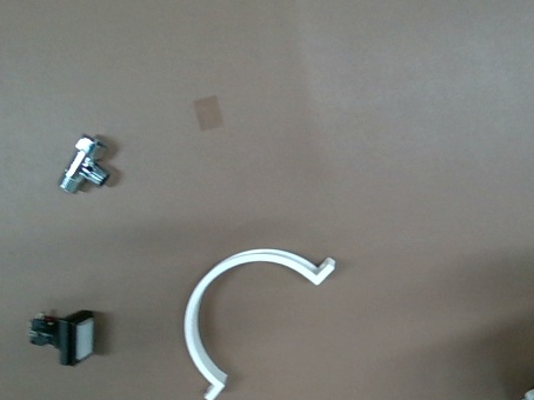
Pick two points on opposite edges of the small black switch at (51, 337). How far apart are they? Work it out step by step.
Real span ≈ 6.6 cm
Endpoints: (28, 337), (94, 337)
Span in pixels = 94 - 28 = 66 px
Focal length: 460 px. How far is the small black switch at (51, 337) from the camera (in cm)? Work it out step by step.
Distance from the camera = focal length * real span / span in pixels = 460 * 6.6 / 66 = 46.0 cm
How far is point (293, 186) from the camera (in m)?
0.458
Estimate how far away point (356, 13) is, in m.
0.428
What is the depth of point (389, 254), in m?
0.473
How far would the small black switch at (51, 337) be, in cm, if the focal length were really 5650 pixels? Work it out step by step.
Distance from the camera = focal length * real span / span in pixels = 5650 * 6.6 / 66 = 565.0 cm
